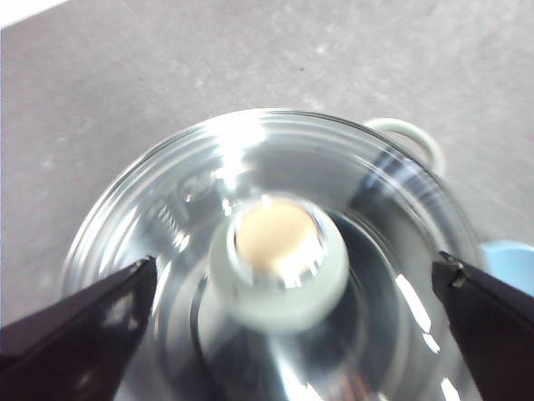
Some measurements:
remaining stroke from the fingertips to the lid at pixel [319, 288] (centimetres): 5.6
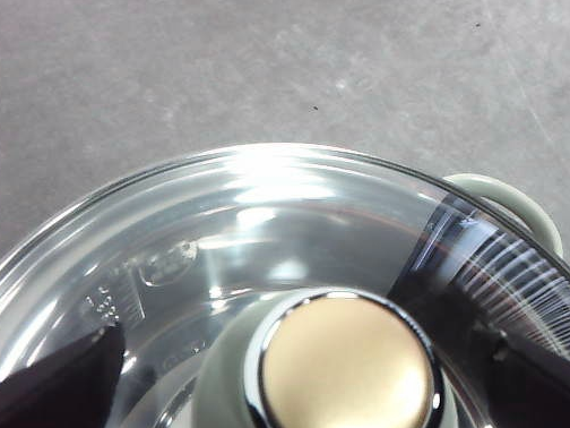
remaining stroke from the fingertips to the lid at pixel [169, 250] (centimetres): 7.8
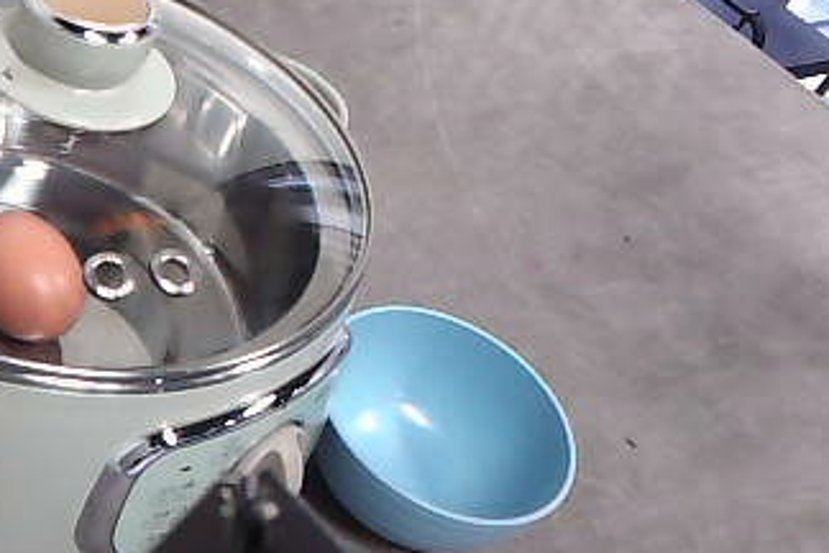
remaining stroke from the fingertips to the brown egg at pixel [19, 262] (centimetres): 29.8
